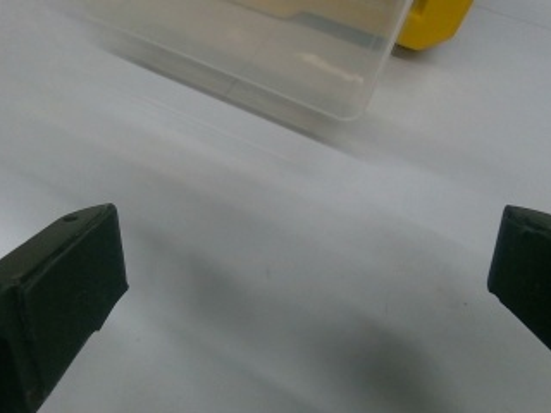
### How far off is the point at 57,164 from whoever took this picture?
It's roughly 138 millimetres from the lens.

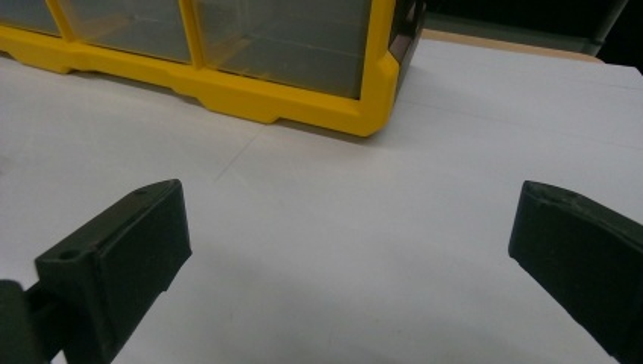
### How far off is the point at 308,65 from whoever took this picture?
It's roughly 200 millimetres from the lens.

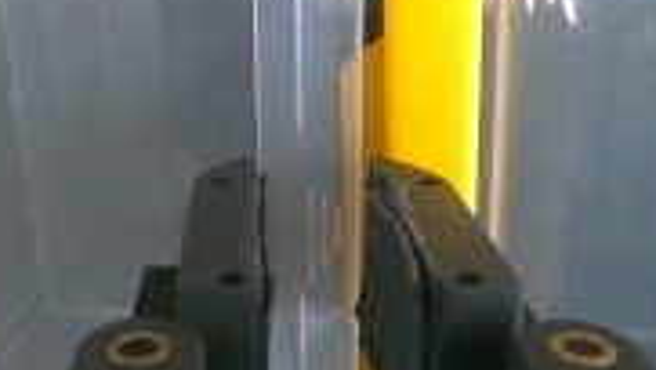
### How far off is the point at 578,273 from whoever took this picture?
It's roughly 188 millimetres from the lens.

